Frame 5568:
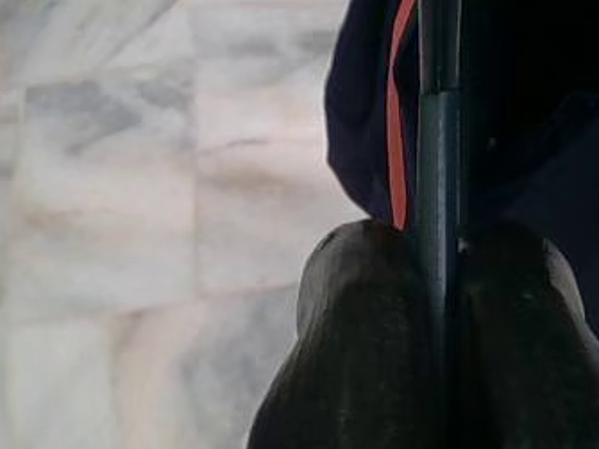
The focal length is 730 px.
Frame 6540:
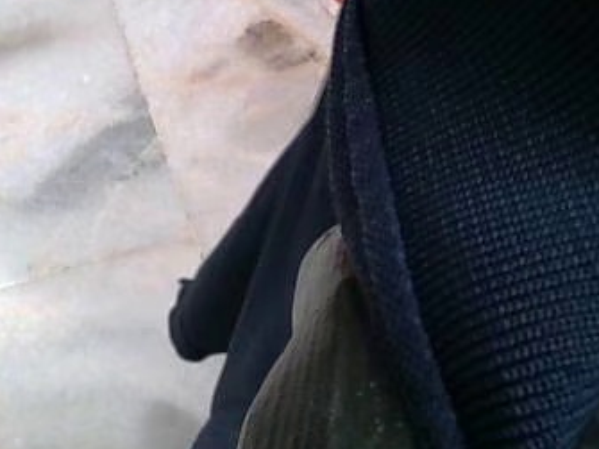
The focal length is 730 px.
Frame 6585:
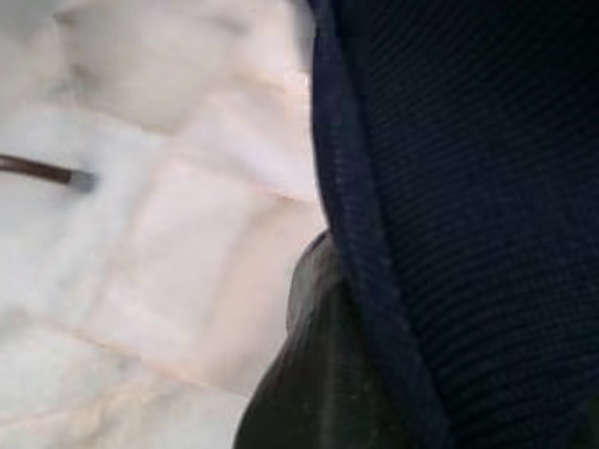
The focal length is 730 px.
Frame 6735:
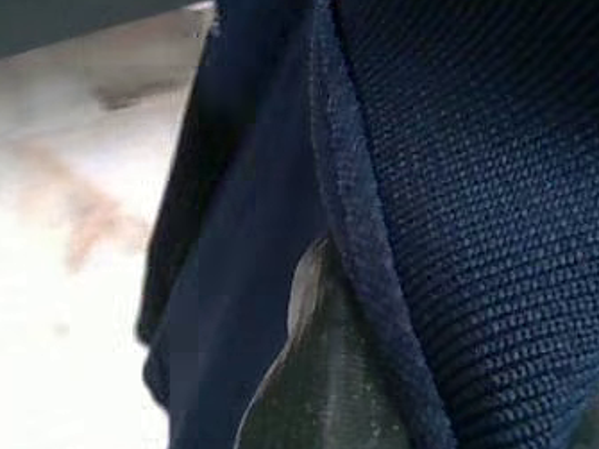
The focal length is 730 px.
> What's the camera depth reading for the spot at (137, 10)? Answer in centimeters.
The spot at (137, 10) sits 91.5 cm from the camera.
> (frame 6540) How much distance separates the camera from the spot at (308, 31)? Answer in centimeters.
The spot at (308, 31) lies at roughly 112.4 cm from the camera.
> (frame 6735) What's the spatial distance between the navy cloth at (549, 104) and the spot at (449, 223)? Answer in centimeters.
Measured in 3D, the distance from the navy cloth at (549, 104) to the spot at (449, 223) is 1.3 cm.
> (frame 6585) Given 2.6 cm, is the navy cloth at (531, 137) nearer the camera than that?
nope
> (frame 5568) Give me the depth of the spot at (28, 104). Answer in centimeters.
Relative to the camera, the spot at (28, 104) sits at a depth of 106.8 cm.
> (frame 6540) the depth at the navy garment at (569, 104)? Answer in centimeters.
The navy garment at (569, 104) appears at a camera distance of 5.8 cm.
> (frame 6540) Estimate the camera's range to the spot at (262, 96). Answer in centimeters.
The depth at the spot at (262, 96) is 105.2 cm.
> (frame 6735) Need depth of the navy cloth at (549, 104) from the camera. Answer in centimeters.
From the lens, the navy cloth at (549, 104) is about 5.8 cm away.
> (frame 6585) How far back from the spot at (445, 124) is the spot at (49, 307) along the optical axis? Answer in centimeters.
The spot at (49, 307) sits deeper in the scene than the spot at (445, 124), by 82.9 cm.
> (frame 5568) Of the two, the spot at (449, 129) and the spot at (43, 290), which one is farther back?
Out of the spot at (449, 129) and the spot at (43, 290), the one further from the camera is the spot at (43, 290).
